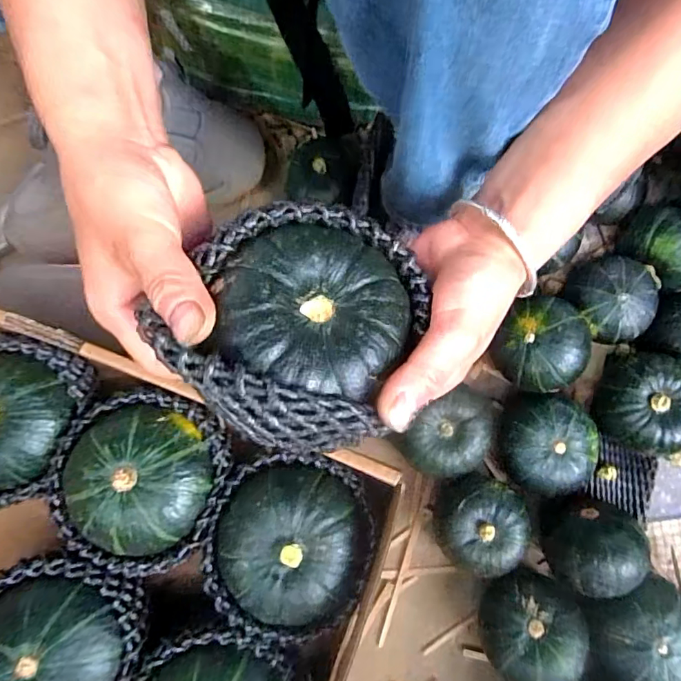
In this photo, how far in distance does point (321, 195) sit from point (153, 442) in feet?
0.930

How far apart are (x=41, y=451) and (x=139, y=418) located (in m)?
0.074

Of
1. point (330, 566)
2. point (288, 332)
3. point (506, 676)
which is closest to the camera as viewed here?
point (288, 332)

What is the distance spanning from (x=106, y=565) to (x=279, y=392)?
8.88 inches

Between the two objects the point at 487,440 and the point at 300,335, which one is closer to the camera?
the point at 300,335

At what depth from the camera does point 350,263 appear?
0.227 meters

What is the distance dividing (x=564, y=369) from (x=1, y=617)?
0.451m

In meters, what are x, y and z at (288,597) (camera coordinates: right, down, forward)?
(-0.030, 0.159, 0.304)

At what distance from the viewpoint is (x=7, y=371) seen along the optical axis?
0.355 meters

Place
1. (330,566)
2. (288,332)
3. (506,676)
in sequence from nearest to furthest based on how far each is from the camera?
1. (288,332)
2. (330,566)
3. (506,676)

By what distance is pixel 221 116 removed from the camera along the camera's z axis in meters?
0.505

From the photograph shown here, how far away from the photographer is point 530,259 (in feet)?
0.784

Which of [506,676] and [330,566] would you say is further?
[506,676]

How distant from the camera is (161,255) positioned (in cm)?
22.0

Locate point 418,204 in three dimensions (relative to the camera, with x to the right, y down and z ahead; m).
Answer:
(0.052, -0.089, 0.307)

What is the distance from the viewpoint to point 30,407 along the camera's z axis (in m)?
0.352

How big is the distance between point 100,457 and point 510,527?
325 millimetres

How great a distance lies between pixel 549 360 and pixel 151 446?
0.328 metres

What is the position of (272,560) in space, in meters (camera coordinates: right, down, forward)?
(-0.041, 0.138, 0.309)

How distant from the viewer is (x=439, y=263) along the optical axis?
25.2 cm

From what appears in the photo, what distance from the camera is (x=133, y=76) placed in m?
0.254

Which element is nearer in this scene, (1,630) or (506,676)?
(1,630)

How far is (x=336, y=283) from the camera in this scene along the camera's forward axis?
22.5 centimetres
